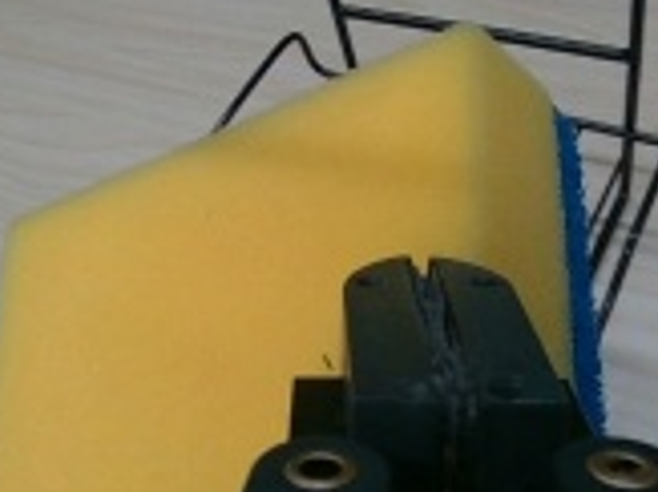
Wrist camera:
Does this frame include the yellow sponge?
yes
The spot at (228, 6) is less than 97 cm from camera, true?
yes
